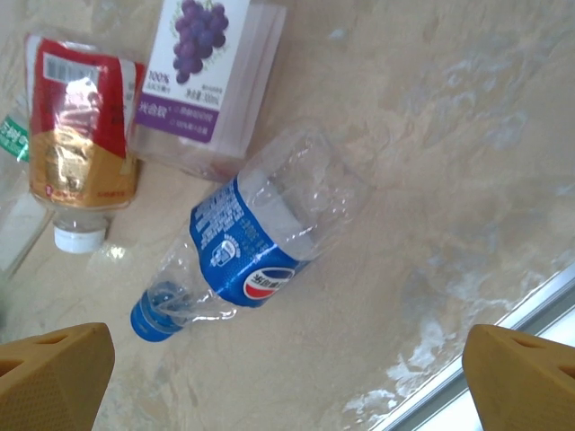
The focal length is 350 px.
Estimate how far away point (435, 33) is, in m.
0.18
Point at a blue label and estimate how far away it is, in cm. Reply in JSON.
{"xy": [244, 265], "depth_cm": 16.4}
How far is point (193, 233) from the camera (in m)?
0.18
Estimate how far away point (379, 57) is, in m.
0.19
